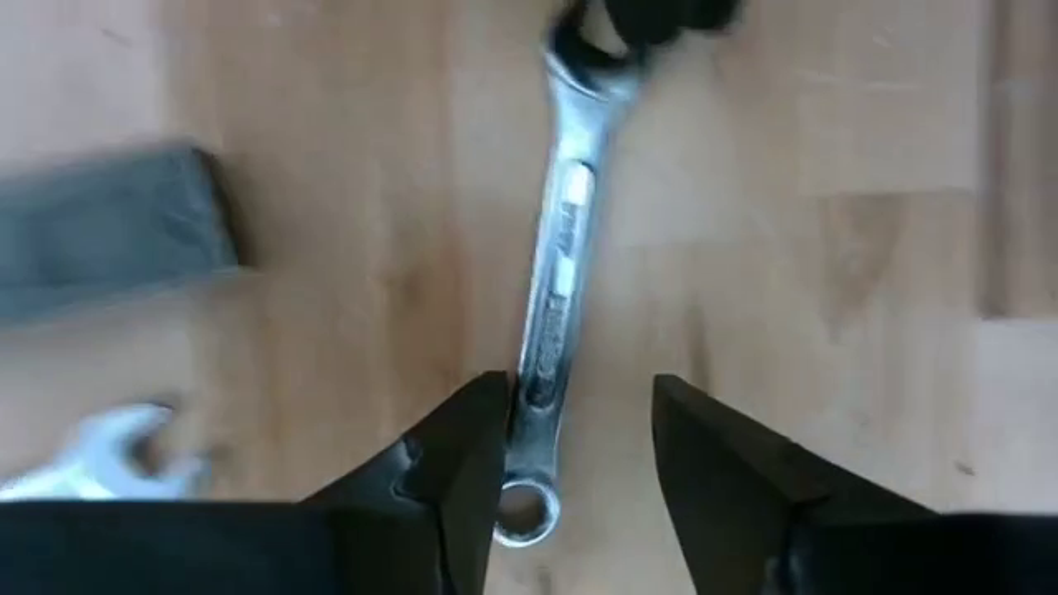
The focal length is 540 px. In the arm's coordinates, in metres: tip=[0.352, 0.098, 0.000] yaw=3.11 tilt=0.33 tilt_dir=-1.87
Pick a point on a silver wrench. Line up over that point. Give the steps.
Silver wrench: at (559, 283)
Spot straight below the gripper: (577, 386)
Error right in the picture ≈ -0.005 m
Error up in the picture ≈ 0.022 m
Picture right, in the arm's axes = (cos(yaw), sin(yaw)) = (cos(3.11), sin(3.11)) = (-1.000, 0.032)
Picture up, in the arm's axes = (-sin(yaw), cos(yaw)) = (-0.032, -1.000)
Move = error right × picture right + error up × picture up = -0.005 × (-1.000, 0.032) + 0.022 × (-0.032, -1.000) = (0.004, -0.022) m
Target = tip + move = (0.352, 0.098) + (0.004, -0.022) = (0.356, 0.076) m
Distance to move = √(0.004² + (-0.022)²) = 0.022 m
Lined up already (within 0.02 m)? 0.022 ≥ 0.02, so no
